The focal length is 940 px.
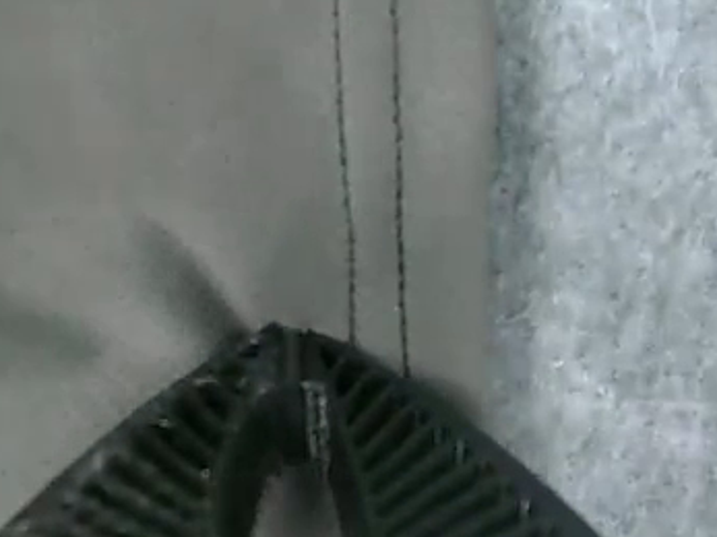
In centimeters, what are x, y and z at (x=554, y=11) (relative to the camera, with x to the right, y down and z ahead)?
(2.7, -3.5, 12.6)

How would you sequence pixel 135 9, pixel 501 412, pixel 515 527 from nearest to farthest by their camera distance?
pixel 515 527 → pixel 135 9 → pixel 501 412

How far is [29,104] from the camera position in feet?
0.395

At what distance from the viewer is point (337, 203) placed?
0.126m

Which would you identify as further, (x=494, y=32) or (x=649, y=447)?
(x=649, y=447)

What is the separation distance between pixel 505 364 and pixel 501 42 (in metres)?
0.047

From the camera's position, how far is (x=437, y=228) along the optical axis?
5.03 inches

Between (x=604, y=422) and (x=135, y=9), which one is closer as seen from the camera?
(x=135, y=9)

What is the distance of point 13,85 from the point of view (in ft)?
0.392

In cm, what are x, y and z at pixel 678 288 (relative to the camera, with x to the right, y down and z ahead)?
(4.8, 0.3, 13.9)

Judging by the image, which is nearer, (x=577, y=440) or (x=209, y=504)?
(x=209, y=504)

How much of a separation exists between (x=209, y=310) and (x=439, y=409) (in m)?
0.035

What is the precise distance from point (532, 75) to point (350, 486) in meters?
0.060

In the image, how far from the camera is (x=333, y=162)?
0.409 feet

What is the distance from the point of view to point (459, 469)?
0.340 ft

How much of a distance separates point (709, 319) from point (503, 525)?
6.2cm

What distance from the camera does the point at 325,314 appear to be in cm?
13.0

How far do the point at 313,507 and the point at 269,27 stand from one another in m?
0.066

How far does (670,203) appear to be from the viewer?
135 millimetres

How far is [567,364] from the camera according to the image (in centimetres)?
14.1

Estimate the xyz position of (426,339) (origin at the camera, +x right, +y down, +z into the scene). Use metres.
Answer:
(0.010, 0.010, 0.132)

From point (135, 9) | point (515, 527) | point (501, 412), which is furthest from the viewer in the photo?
point (501, 412)
